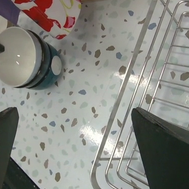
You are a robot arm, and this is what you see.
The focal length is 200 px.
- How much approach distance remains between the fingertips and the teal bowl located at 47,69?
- 20.6 cm along the approach axis.
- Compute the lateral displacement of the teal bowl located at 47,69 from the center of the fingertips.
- Looks like 5.6 cm to the left.
